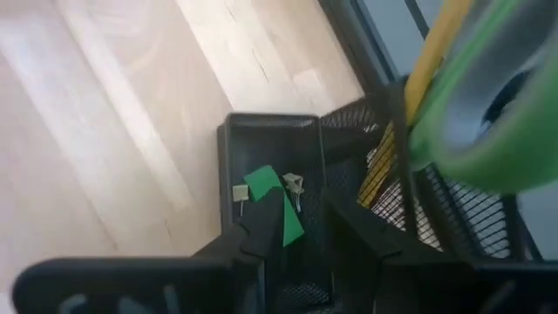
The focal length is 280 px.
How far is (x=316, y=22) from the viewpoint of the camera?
20.4 centimetres

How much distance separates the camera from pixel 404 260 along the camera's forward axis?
55 mm

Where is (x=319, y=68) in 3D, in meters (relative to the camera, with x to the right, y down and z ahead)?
(0.029, -0.061, 0.201)

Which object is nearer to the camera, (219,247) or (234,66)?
(219,247)

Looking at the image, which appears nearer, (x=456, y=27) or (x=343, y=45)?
(x=456, y=27)

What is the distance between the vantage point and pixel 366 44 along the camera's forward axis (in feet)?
0.646

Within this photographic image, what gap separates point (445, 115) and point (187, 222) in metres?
0.138

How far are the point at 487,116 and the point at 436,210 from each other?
0.163 meters

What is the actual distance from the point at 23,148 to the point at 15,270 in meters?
0.058

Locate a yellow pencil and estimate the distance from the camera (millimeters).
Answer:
(410,104), 95 millimeters

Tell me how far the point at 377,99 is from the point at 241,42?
0.345 feet

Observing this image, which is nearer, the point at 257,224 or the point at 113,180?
the point at 257,224

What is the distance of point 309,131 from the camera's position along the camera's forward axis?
0.543 ft

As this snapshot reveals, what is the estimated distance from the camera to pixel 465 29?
3.02 inches

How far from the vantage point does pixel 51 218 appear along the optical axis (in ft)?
0.457

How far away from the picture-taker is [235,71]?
0.591ft

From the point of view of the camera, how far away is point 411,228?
0.097 metres

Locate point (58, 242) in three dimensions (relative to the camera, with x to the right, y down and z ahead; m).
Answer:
(-0.109, 0.044, 0.139)
